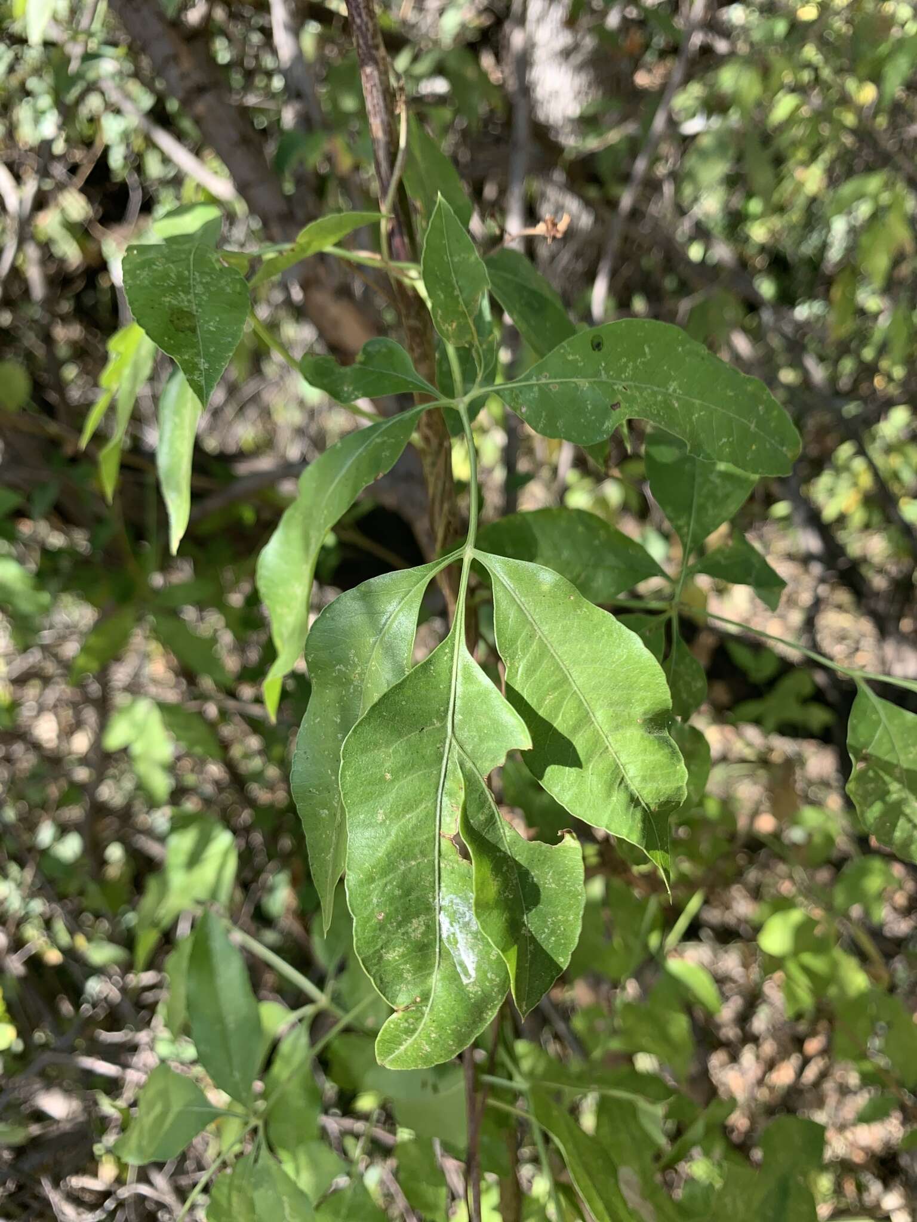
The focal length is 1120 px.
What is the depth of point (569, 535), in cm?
29.1
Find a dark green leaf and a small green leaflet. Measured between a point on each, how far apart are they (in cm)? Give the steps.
Dark green leaf: at (341, 700), depth ~ 23.2 cm
Small green leaflet: at (422, 852), depth ~ 21.4 cm
Offset across the image ~ 3.3 cm
Depth offset = 23.2 - 21.4 = 1.8 cm
Distance = sqrt(offset across the image**2 + depth offset**2) = sqrt(3.3**2 + 1.8**2) = 3.8 cm
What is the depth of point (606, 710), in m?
0.222
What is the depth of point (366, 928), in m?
0.209
